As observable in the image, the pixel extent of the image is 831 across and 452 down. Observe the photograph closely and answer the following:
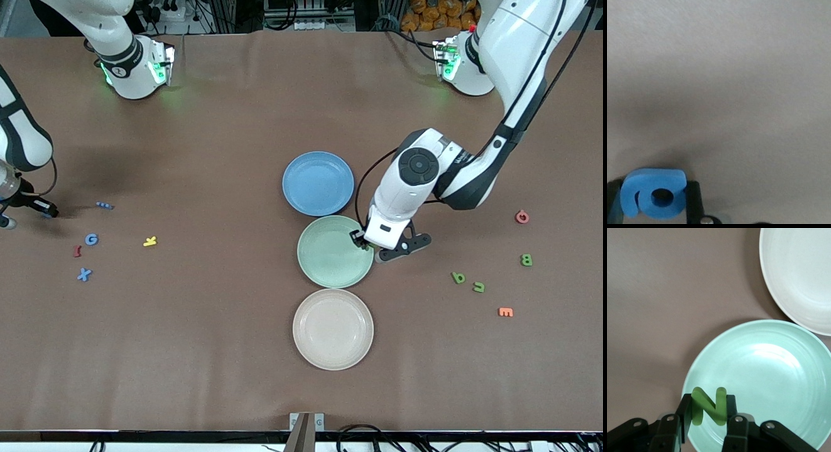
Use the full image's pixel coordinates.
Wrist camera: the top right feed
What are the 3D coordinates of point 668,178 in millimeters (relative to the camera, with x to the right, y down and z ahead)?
(-25, 32, 149)

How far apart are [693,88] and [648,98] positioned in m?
0.023

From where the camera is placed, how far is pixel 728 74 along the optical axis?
0.503 ft

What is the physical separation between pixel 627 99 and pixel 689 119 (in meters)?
0.033

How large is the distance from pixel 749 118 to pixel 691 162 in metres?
0.038

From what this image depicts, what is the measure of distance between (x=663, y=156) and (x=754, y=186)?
5.1 cm

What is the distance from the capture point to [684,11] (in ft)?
0.470

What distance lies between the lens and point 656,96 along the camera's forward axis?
0.490 ft

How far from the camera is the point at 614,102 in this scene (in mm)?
146

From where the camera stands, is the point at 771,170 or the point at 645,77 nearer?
the point at 645,77

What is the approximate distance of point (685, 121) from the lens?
155 mm

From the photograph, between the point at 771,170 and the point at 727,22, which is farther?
the point at 771,170

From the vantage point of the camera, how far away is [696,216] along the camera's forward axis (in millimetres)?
127

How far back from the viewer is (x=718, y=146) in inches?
6.32

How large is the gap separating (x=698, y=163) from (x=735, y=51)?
0.200 ft

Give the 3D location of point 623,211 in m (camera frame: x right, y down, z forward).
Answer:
(-0.048, 0.050, 0.150)

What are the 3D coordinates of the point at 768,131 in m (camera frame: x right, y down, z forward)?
(0.025, 0.010, 0.163)

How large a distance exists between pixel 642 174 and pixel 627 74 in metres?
0.050

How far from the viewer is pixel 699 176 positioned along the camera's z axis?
163 mm

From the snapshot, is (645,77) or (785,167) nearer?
(645,77)

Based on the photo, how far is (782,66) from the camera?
157 mm
